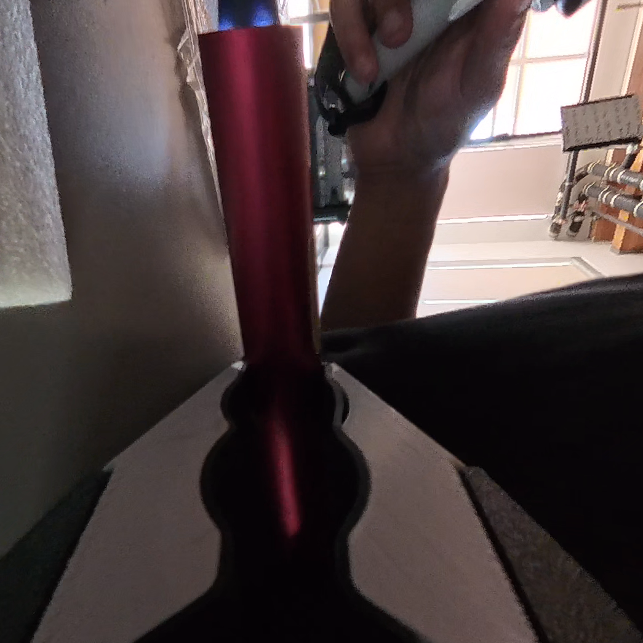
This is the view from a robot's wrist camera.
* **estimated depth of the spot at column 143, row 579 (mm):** 65
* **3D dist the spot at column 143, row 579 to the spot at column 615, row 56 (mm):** 6356
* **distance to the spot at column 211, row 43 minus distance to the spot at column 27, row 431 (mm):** -33
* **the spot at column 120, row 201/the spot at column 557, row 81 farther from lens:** spot at column 557, row 81
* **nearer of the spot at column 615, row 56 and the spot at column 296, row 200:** spot at column 296, row 200
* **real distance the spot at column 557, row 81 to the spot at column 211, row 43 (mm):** 6457
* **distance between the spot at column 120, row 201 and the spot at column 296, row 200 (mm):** 114
